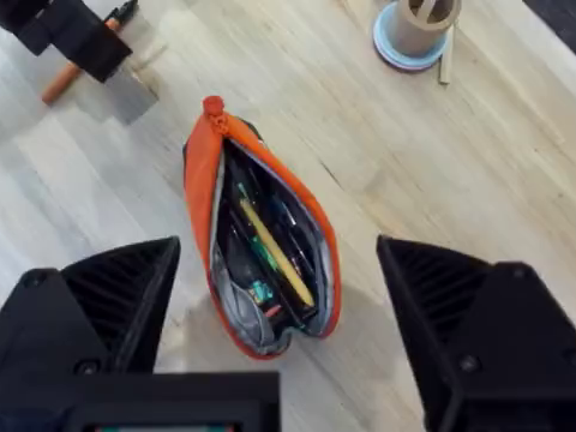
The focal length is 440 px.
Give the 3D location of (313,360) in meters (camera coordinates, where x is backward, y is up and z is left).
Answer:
(-0.417, -0.136, -0.024)

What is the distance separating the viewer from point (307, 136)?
1.502ft

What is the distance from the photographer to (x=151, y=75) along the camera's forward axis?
17.83 inches

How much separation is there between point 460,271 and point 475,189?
35.0 cm

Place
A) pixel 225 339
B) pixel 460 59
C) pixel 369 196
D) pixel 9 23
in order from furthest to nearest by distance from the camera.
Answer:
pixel 460 59
pixel 369 196
pixel 225 339
pixel 9 23

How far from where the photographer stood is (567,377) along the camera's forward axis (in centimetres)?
10.6

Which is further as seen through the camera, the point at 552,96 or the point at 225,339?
the point at 552,96

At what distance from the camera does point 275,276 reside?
0.392 meters

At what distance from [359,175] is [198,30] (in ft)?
0.764

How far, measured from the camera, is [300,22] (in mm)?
482

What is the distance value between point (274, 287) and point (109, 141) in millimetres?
221

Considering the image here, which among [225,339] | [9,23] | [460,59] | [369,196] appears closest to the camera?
[9,23]

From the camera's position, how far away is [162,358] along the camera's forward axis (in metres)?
0.404

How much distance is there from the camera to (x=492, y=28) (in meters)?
0.505

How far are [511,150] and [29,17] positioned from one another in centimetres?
46.6

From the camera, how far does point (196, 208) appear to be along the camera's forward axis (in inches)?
13.84

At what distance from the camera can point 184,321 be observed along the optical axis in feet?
1.350

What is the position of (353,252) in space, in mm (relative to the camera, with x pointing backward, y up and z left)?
(-440, -36, -65)

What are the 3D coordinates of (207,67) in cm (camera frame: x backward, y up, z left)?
(-46.1, 15.7, 8.6)

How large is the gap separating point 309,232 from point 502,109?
274mm

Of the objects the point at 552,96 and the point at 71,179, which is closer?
the point at 71,179

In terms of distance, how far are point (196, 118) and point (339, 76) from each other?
16.0cm
